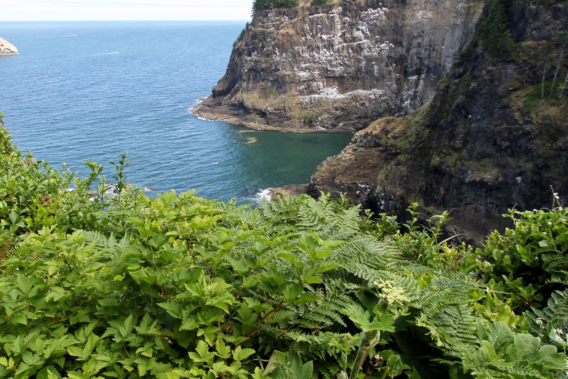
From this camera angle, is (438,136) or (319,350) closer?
(319,350)

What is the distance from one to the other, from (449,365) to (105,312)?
257 centimetres

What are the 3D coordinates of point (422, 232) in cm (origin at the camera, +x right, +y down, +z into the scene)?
(203, 62, 668)

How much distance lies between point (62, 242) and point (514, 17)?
53.3m

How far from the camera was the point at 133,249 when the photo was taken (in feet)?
9.98

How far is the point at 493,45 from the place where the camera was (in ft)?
149

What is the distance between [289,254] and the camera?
3056 millimetres

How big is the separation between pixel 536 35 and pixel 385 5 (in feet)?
137

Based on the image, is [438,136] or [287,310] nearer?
[287,310]

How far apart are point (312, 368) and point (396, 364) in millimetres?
726

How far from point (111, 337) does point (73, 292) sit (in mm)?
463

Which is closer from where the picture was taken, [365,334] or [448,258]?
[365,334]

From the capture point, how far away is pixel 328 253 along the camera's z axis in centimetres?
315

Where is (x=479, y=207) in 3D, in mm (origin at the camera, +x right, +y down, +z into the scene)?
(18706, 1534, 43886)

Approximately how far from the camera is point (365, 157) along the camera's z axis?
54136mm

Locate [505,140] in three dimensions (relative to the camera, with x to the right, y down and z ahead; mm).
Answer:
(21210, -5085, 43473)

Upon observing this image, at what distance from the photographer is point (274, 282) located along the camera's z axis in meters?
3.16

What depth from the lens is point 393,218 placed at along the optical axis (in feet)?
25.4

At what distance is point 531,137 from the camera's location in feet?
138

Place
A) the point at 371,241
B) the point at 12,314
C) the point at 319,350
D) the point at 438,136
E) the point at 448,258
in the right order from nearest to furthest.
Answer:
the point at 12,314 → the point at 319,350 → the point at 371,241 → the point at 448,258 → the point at 438,136

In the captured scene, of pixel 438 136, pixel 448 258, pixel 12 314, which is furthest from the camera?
pixel 438 136

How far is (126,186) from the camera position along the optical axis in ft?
22.5

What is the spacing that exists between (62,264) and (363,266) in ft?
8.35
